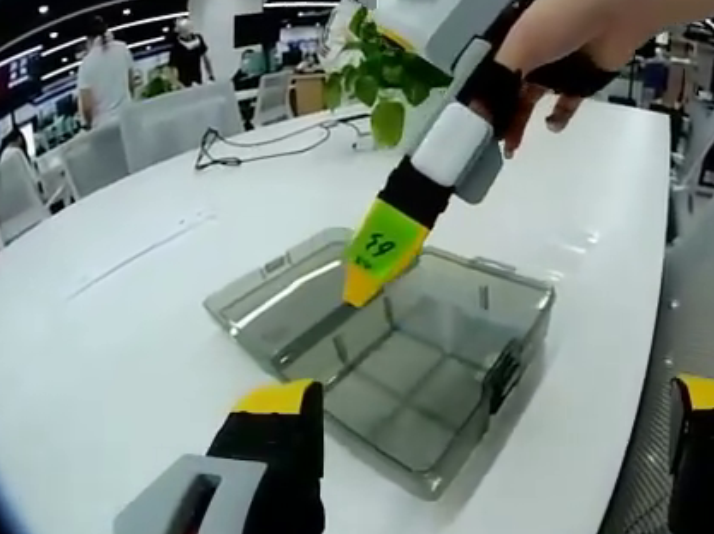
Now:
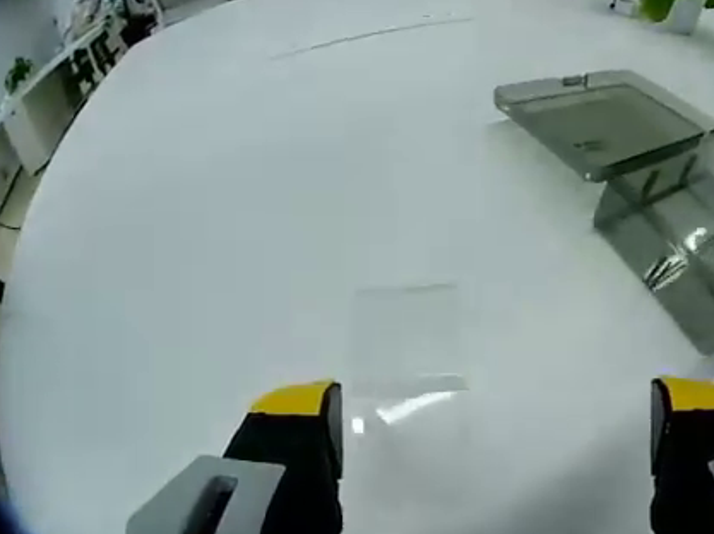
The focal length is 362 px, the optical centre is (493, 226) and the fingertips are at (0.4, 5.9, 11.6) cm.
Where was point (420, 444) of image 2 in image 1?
out of view
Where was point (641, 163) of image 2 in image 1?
[310, 341]
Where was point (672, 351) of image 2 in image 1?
[396, 501]
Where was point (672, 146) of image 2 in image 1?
[339, 310]
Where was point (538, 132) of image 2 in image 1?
[241, 335]
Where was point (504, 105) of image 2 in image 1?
[216, 315]
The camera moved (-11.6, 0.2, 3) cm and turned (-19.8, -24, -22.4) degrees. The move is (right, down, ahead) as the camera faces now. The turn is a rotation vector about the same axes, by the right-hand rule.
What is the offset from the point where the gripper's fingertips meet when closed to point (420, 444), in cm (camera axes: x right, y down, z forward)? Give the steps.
Same point in image 1: out of view, so can't triangulate
Depth by eye ≈ 13.2 cm
Right of the camera ≈ -3.1 cm
Down from the camera ≈ 9.4 cm
From the fingertips = (right, down, depth) - fingertips = (-3.1, 9.4, 13.2) - (0.4, 5.9, 11.6) = (-3.5, 3.5, 1.6) cm
Would closing now pinch that exact spot? no
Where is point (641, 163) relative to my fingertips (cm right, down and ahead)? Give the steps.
Same point in image 1: (310, 341)
Lens distortion: too large to triangulate
Depth by eye ≈ 21.1 cm
Right of the camera ≈ 9.3 cm
Down from the camera ≈ -3.9 cm
From the fingertips = (right, down, depth) - fingertips = (9.3, -3.9, 21.1) - (0.4, 5.9, 11.6) = (8.9, -9.8, 9.5) cm
Would closing now pinch that exact spot? no
